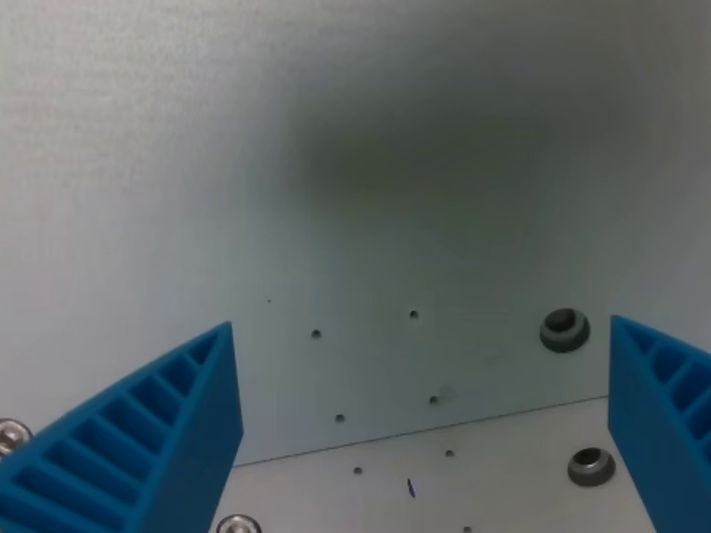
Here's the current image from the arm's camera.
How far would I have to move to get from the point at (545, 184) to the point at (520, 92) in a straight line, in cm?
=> 3.3 cm
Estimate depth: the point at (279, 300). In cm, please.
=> 34.0 cm
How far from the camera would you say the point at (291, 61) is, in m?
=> 0.307 m
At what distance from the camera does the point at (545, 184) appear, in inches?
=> 12.6 in
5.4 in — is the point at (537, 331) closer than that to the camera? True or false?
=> false
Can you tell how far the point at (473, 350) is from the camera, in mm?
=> 345 mm
